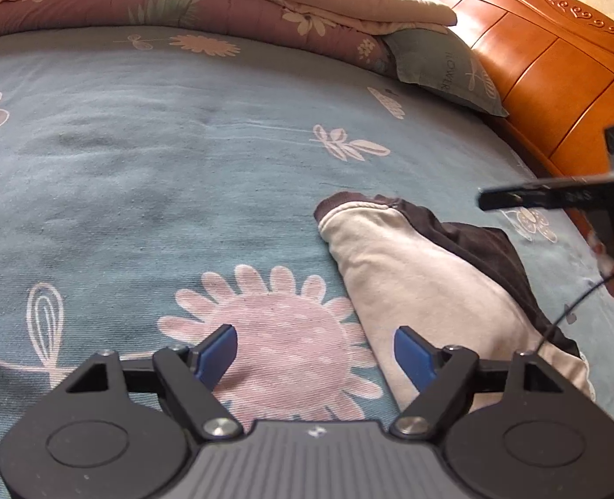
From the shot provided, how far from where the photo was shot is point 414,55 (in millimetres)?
743

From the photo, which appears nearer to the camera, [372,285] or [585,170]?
[372,285]

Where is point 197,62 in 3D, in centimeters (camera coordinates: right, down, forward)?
(-18.8, -31.7, 46.6)

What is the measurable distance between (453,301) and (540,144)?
2.996 ft

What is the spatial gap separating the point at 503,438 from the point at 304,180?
12.33 inches

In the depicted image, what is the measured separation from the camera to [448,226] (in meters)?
0.318

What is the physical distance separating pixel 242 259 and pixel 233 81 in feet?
1.146

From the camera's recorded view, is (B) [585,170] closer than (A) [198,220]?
No

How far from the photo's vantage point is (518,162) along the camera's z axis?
2.612ft

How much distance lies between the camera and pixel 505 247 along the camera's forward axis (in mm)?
326

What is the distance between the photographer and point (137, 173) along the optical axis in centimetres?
25.8

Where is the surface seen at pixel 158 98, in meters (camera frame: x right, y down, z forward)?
(-0.188, -0.190, 0.351)

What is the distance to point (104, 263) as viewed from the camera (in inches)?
7.58

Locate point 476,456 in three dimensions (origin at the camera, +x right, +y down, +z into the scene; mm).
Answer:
(32, 39, 46)

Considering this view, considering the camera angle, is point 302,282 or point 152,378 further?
point 302,282

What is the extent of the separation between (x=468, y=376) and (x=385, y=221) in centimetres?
19.3

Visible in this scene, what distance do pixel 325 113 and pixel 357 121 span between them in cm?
5.9

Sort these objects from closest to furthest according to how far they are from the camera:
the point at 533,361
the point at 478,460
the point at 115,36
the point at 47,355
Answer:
1. the point at 478,460
2. the point at 533,361
3. the point at 47,355
4. the point at 115,36

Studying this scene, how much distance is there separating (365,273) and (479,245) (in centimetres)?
15.4

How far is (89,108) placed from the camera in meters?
0.294

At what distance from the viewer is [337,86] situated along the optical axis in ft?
1.943

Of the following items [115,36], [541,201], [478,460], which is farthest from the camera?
[115,36]

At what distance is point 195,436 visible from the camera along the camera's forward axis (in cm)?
6.1
